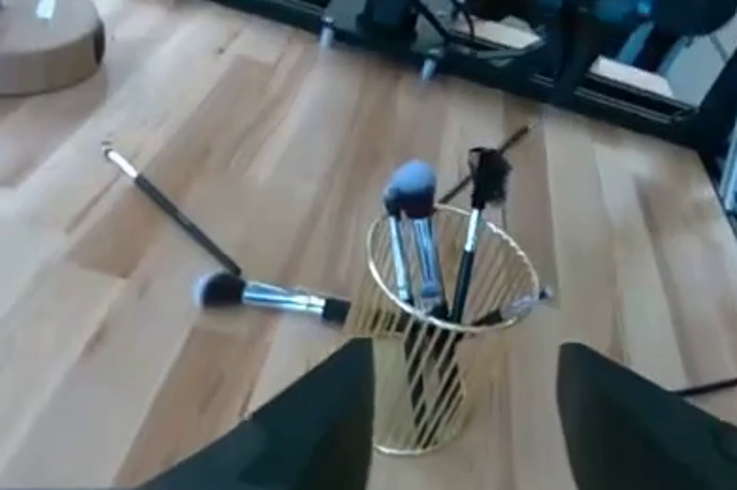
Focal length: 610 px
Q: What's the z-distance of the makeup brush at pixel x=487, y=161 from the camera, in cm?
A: That's 28.6 centimetres.
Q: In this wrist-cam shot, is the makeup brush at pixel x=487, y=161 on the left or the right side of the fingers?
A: For the makeup brush at pixel x=487, y=161, it's right.
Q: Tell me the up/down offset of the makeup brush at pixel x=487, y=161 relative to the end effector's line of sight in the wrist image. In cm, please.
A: Jog 0.4 centimetres up.
